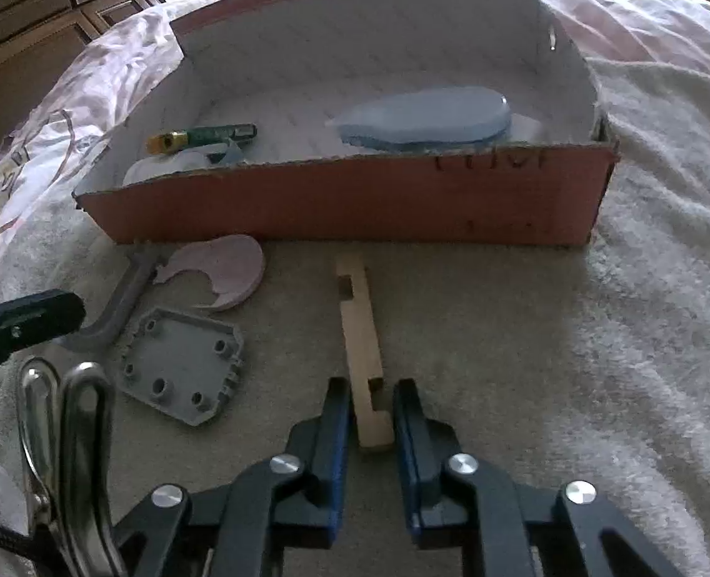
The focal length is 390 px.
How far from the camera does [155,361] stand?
0.159 m

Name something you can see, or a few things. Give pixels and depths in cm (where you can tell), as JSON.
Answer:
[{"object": "dark wooden headboard", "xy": [39, 34]}, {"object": "grey channel strip", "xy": [117, 302], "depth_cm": 18.8}, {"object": "open red cardboard box", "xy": [358, 202], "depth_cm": 14.7}, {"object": "notched wooden strip", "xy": [362, 346], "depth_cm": 13.1}]

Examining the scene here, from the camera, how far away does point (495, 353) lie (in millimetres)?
127

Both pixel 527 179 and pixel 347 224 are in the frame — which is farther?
pixel 347 224

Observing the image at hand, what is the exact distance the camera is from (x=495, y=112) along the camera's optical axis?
0.138 m

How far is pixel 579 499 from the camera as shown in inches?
2.49

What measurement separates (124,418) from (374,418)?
12.0 centimetres

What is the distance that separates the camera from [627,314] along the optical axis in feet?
0.395

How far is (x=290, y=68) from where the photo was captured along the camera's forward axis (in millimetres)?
267

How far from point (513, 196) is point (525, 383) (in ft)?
0.217

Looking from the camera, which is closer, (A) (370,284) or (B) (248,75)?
(A) (370,284)

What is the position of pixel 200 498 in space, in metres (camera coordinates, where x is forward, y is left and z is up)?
(0.072, 0.035, -0.047)

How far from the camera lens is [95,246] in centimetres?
23.0

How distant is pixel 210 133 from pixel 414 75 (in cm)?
14.8

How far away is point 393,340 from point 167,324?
0.354ft

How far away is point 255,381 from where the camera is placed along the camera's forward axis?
0.471ft

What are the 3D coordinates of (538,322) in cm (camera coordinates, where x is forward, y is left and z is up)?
(12.9, -6.7, -1.2)

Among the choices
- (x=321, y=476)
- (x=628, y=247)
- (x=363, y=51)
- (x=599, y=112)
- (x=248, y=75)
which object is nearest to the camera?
(x=321, y=476)
